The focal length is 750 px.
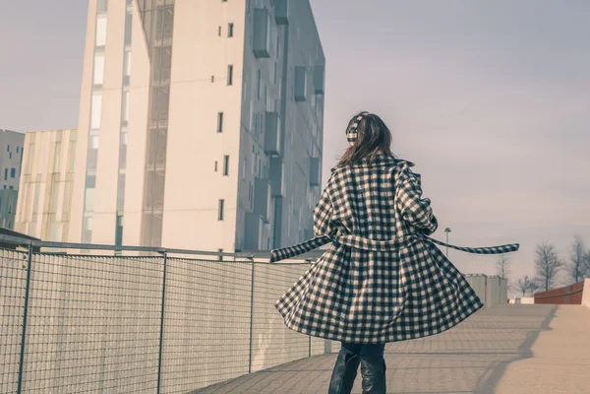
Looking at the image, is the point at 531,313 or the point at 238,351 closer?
the point at 238,351

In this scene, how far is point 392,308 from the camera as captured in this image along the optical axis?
434 centimetres

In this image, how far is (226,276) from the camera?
8766 mm

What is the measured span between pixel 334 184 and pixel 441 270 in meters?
0.84

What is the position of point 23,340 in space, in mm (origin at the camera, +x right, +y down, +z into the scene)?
(-1800, 947, 4984)

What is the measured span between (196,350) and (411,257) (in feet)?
13.8

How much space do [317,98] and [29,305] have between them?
65.7m

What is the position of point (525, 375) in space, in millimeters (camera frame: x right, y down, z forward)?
(2663, 2061, 8695)

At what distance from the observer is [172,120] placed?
139 feet

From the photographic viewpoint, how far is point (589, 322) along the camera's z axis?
20.0m

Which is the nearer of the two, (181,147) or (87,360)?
(87,360)

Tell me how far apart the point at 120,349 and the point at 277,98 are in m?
43.9

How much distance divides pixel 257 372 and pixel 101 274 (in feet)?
11.6

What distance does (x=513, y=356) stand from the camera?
35.9 feet

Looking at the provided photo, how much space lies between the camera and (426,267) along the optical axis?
4.39 metres

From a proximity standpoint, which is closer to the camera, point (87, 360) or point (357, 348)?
point (357, 348)

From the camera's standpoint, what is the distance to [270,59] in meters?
47.6

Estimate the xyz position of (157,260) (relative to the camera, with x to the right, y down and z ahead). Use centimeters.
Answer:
(-131, 61, 718)

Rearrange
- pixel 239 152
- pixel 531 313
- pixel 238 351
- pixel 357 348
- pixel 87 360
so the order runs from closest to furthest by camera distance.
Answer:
pixel 357 348
pixel 87 360
pixel 238 351
pixel 531 313
pixel 239 152

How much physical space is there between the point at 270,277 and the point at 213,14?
1350 inches

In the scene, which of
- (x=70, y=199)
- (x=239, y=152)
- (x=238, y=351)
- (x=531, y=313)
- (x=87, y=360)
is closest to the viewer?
(x=87, y=360)

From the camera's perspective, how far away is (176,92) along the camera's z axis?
42.6 meters

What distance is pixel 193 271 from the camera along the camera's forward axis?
7926mm
